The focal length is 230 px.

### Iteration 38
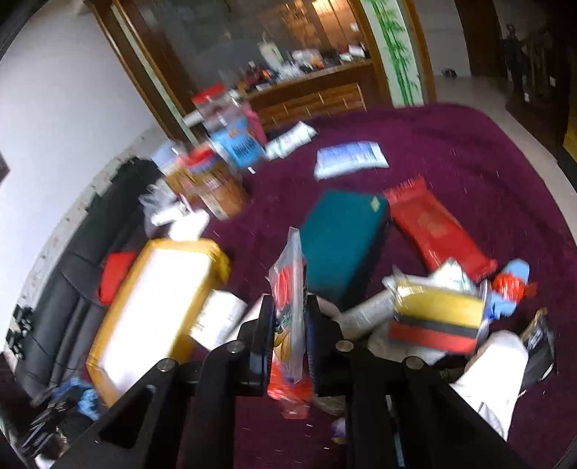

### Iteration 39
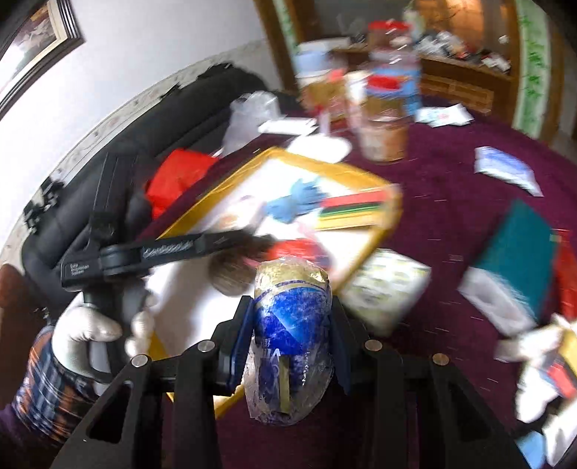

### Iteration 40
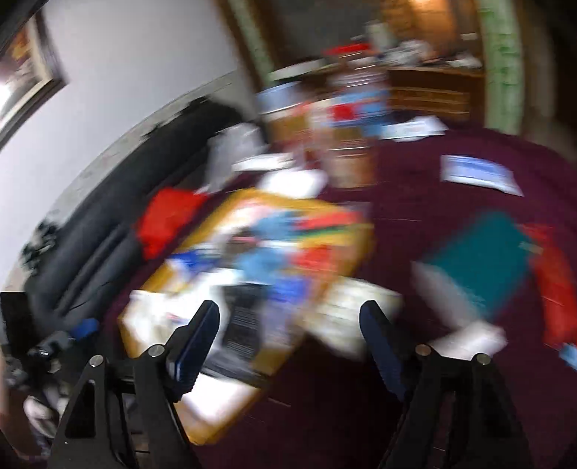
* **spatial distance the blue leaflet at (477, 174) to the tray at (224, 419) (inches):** 22
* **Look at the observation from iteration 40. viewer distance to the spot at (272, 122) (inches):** 18
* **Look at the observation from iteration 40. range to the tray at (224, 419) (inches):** 7
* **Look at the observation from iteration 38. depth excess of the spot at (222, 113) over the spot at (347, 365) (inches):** 15
